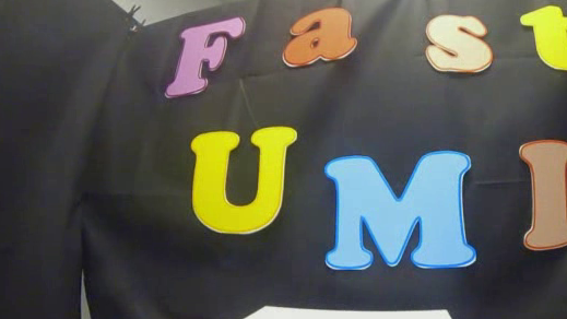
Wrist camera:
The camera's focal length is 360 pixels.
(1) More than 53 inches between the camera and pixel (337, 228)? Answer yes or no.
Solution: No.
(2) More than 20 inches between the camera and pixel (493, 129)? Answer yes or no.
Solution: Yes.
(3) More than 20 inches between the camera and pixel (477, 253)? Answer yes or no.
Solution: Yes.
(4) More than 23 inches between the camera and pixel (426, 73)? Answer yes or no.
Solution: Yes.
(5) More than 40 inches between the camera and pixel (482, 46)? Answer yes or no.
Solution: No.
(6) More than 20 inches between the camera and pixel (484, 13)? Answer yes or no.
Solution: Yes.
(7) I want to know how far pixel (439, 317) is from the camera. Report lengths in inches.
Solution: 20.3 inches or so.
(8) How far off is pixel (477, 253) from pixel (439, 317) in inches?
Solution: About 8.9 inches apart.
